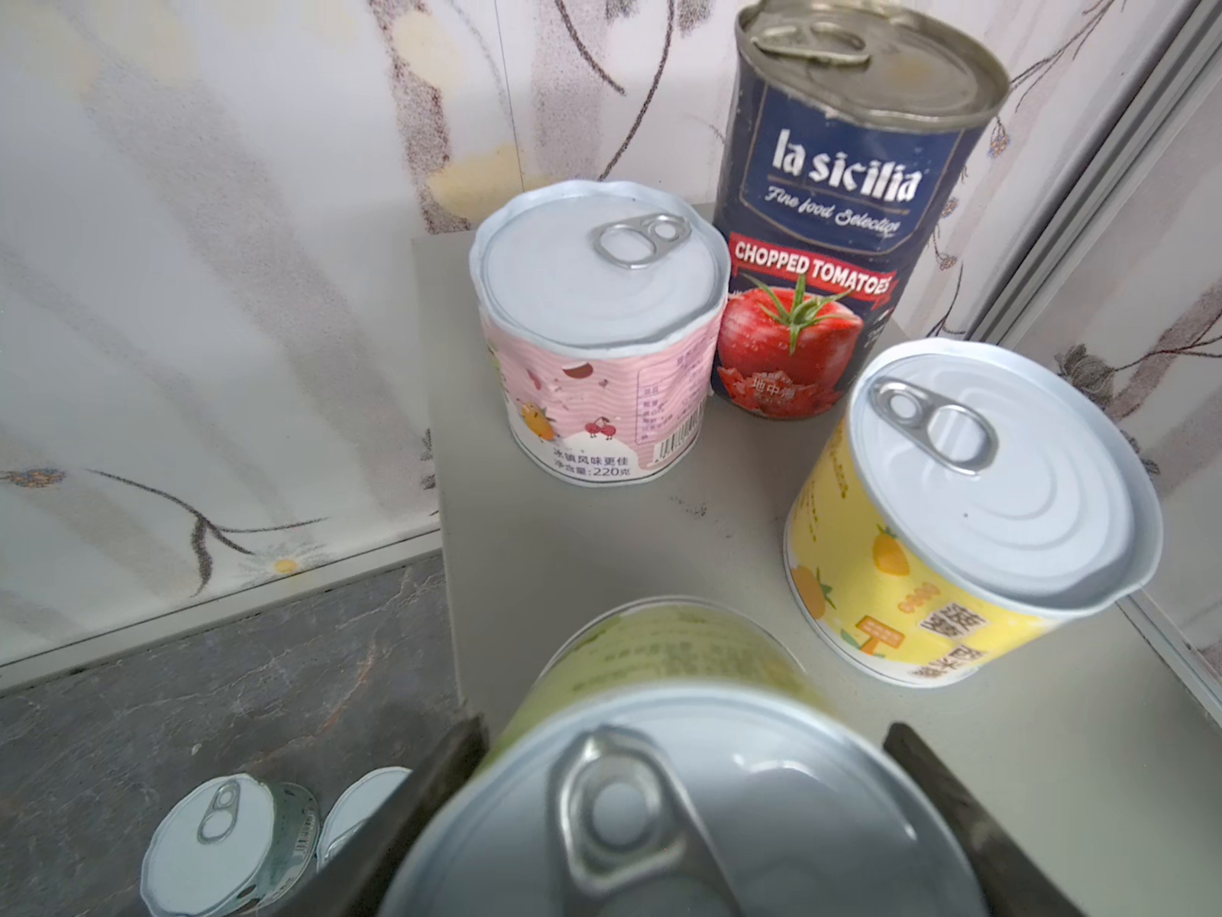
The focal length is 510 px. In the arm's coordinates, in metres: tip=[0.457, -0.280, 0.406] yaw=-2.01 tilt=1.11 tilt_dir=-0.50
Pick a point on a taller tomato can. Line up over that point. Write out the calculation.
Taller tomato can: pixel (829, 238)
Going straight down, the gripper lands at: (655, 781)
Offset right in the picture ≈ 0.040 m
Offset up in the picture ≈ 0.116 m
Picture right, in the arm's axes = (cos(yaw), sin(yaw)) = (cos(-2.01), sin(-2.01)) = (-0.425, -0.905)
Picture up, in the arm's axes = (-sin(yaw), cos(yaw)) = (0.905, -0.425)
Move = offset right · picture right + offset up · picture up = 0.040 · (-0.425, -0.905) + 0.116 · (0.905, -0.425) = (0.088, -0.086) m
Goal = tip + move = (0.457, -0.280) + (0.088, -0.086) = (0.545, -0.366) m
Distance to move = √(0.088² + (-0.086)²) = 0.123 m
Lined up to begin with (within 0.02 m)? 0.123 ≥ 0.02, so no
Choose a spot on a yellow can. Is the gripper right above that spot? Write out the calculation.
Yellow can: pixel (924, 571)
Going straight down, the gripper lands at: (655, 781)
Offset right in the picture ≈ 0.054 m
Offset up in the picture ≈ 0.031 m
Picture right, in the arm's axes = (cos(yaw), sin(yaw)) = (cos(-2.01), sin(-2.01)) = (-0.425, -0.905)
Picture up, in the arm's axes = (-sin(yaw), cos(yaw)) = (0.905, -0.425)
Move = offset right · picture right + offset up · picture up = 0.054 · (-0.425, -0.905) + 0.031 · (0.905, -0.425) = (0.005, -0.062) m
Goal = tip + move = (0.457, -0.280) + (0.005, -0.062) = (0.462, -0.342) m
Distance to move = √(0.005² + (-0.062)²) = 0.062 m
Lined up (within 0.02 m)? 0.062 ≥ 0.02, so no
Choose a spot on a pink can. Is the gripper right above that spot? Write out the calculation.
Pink can: pixel (607, 380)
Going straight down, the gripper lands at: (655, 781)
Offset right in the picture ≈ -0.019 m
Offset up in the picture ≈ 0.081 m
Picture right, in the arm's axes = (cos(yaw), sin(yaw)) = (cos(-2.01), sin(-2.01)) = (-0.425, -0.905)
Picture up, in the arm's axes = (-sin(yaw), cos(yaw)) = (0.905, -0.425)
Move = offset right · picture right + offset up · picture up = -0.019 · (-0.425, -0.905) + 0.081 · (0.905, -0.425) = (0.081, -0.017) m
Goal = tip + move = (0.457, -0.280) + (0.081, -0.017) = (0.538, -0.297) m
Distance to move = √(0.081² + (-0.017)²) = 0.083 m
Lined up (within 0.02 m)? 0.083 ≥ 0.02, so no
